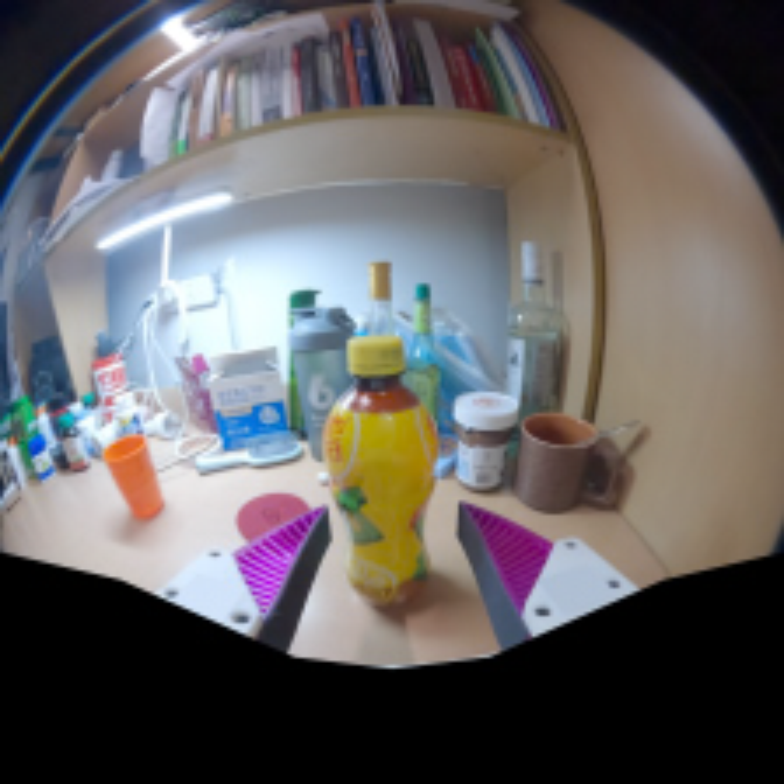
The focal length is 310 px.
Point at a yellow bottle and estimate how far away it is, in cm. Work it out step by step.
Position in the image: (379, 439)
Edges: (330, 470), (432, 470)
Apparent size = 432 - 330 = 102 px
Actual size ≈ 5.5 cm
Depth = focal length · actual size / apparent size = 310 · 5.5 / 102 = 16.7 cm
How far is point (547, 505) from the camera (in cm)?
30.5
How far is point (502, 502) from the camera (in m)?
0.338
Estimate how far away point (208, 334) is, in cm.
65.7
